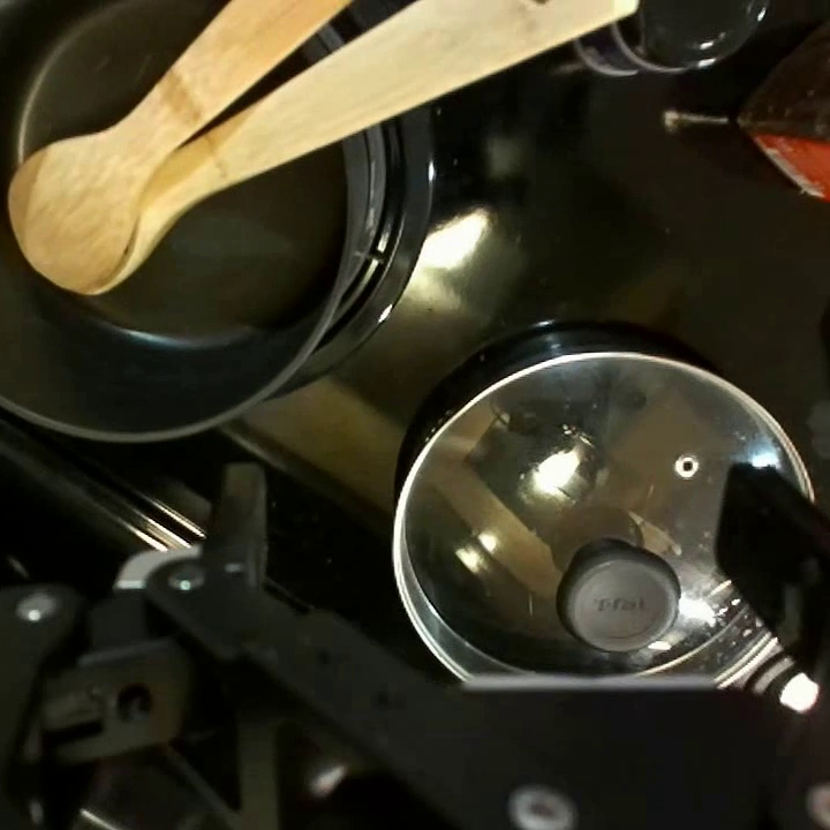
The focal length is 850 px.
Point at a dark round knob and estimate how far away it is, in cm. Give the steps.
Pixel: (617, 586)
Endpoints: (566, 571), (671, 624)
Apparent span = √((671 - 566)² + (624 - 571)²) = 118 px
Real span ≈ 5.1 cm
Distance from the camera = focal length × real span / apparent span = 850 × 5.1 / 118 = 36.7 cm
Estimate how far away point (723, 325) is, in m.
0.412
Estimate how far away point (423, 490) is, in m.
0.446
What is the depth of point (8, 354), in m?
0.388
